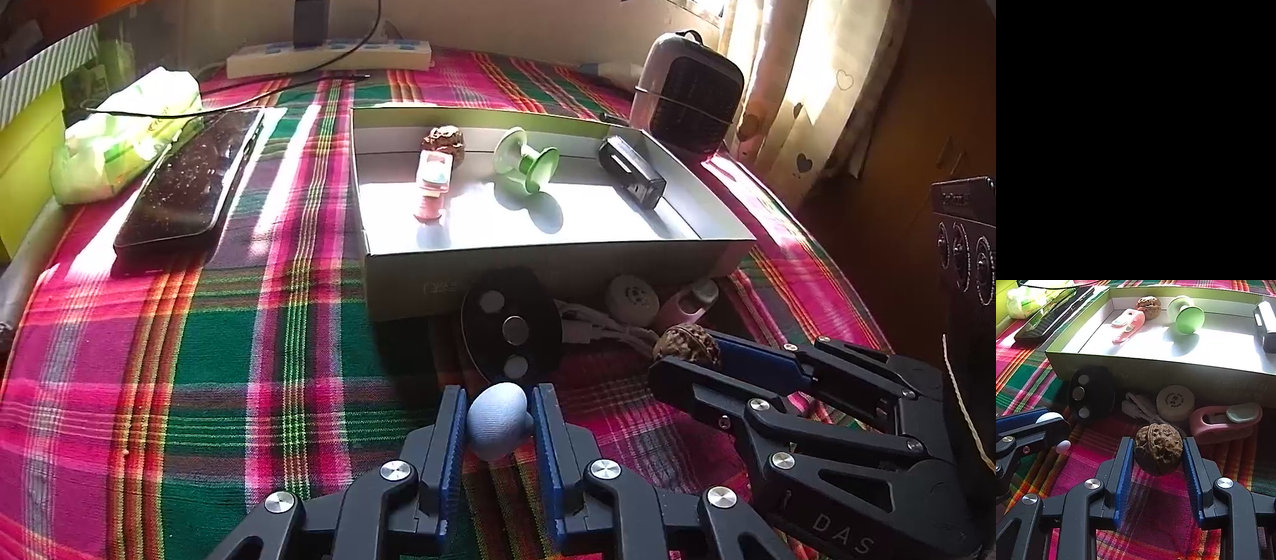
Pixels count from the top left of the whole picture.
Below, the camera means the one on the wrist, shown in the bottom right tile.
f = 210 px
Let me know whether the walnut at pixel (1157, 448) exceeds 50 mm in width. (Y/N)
N
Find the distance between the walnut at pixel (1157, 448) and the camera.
0.107 m
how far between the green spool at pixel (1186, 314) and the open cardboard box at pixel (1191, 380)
0.095 m
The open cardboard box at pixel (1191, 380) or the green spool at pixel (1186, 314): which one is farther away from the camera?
the green spool
